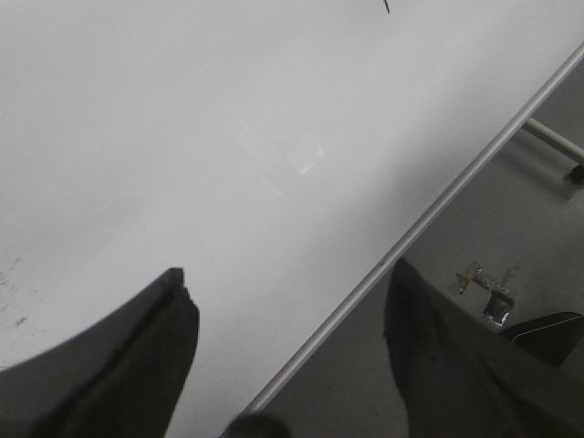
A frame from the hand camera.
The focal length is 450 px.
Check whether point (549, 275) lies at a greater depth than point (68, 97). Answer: yes
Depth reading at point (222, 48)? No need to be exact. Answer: about 292 mm
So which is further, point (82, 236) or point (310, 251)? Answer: point (310, 251)
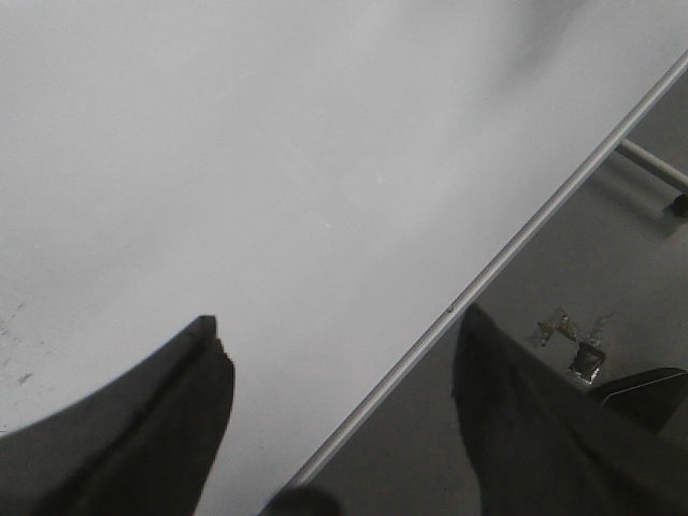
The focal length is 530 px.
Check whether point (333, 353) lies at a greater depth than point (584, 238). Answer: no
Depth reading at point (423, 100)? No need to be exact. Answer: about 358 mm
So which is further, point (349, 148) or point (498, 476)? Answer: point (349, 148)
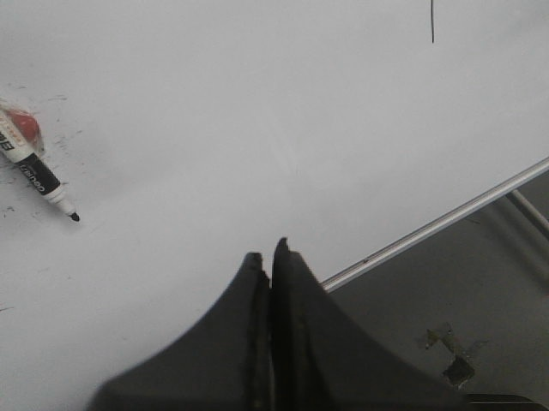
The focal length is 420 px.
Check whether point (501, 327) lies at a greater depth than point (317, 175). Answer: yes
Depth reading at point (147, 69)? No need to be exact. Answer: about 305 mm
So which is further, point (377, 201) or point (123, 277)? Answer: point (377, 201)
